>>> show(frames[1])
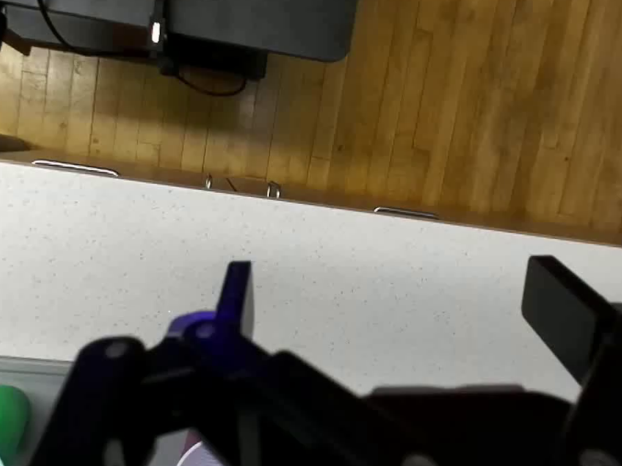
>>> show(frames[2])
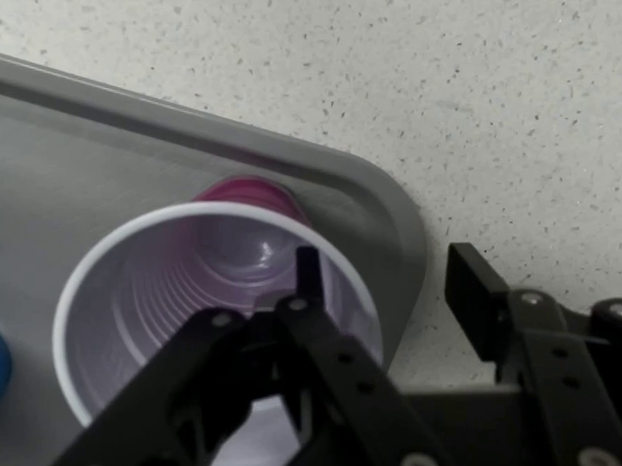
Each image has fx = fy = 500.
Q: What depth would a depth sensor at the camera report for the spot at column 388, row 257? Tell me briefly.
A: 25.9 centimeters.
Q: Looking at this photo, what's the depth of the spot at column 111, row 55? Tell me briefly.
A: Roughly 22.8 centimeters from the viewpoint.
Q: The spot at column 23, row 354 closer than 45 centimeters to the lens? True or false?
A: true
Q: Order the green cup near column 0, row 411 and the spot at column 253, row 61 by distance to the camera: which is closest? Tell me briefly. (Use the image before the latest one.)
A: the green cup near column 0, row 411
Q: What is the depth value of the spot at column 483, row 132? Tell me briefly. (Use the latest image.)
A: Estimated at 24.6 centimeters.
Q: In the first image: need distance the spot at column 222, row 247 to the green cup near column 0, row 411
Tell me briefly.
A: Around 25.4 centimeters.
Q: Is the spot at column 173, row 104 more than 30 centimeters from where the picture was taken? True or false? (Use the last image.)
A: false
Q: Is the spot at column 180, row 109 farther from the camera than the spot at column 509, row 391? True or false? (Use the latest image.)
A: true
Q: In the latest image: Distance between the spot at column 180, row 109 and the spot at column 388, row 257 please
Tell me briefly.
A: Around 12.4 centimeters.
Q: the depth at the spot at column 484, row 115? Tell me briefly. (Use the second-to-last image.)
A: Depth: 151.1 centimeters.
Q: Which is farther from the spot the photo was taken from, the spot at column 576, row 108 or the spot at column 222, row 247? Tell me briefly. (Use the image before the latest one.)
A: I think the spot at column 576, row 108.
